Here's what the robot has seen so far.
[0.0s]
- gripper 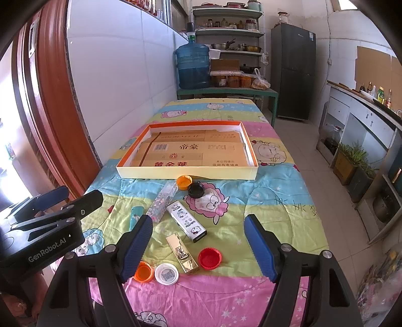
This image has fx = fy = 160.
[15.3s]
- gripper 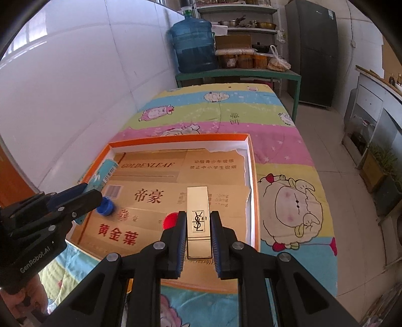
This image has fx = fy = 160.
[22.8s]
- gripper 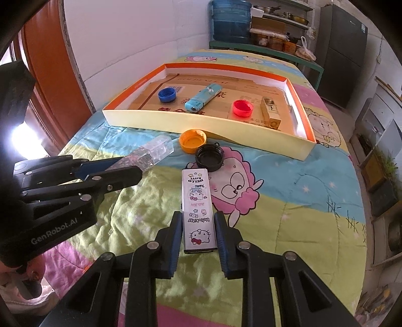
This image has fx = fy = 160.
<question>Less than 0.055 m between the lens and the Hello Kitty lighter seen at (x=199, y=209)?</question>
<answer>No</answer>
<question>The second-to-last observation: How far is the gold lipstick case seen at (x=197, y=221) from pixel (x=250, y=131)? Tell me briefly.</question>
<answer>About 0.257 m apart.</answer>
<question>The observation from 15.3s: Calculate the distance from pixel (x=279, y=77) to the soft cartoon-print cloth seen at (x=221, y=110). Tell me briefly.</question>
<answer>They're about 0.687 m apart.</answer>
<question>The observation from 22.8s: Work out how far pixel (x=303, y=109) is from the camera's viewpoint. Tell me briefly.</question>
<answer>The depth is 0.177 m.</answer>
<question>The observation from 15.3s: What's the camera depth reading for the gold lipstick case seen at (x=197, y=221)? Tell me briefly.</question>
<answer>I'd say 0.110 m.</answer>
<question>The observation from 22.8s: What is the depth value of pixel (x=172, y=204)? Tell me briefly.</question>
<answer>0.140 m, roughly.</answer>
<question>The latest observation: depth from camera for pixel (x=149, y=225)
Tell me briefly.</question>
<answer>0.129 m.</answer>
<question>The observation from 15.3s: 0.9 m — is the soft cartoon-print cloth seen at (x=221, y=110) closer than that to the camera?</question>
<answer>Yes</answer>
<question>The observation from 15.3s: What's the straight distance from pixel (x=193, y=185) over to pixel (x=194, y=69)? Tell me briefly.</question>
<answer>I'd say 0.911 m.</answer>
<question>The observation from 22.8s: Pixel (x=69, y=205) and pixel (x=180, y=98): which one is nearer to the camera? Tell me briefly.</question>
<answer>Pixel (x=69, y=205) is the nearer one.</answer>
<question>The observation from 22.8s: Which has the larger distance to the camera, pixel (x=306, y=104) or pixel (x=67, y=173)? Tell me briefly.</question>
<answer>Farther: pixel (x=306, y=104)</answer>
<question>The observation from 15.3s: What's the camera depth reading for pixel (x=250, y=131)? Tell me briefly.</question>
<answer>Pixel (x=250, y=131) sits about 0.305 m away.</answer>
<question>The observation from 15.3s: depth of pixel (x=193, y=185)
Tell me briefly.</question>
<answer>Estimated at 0.223 m.</answer>
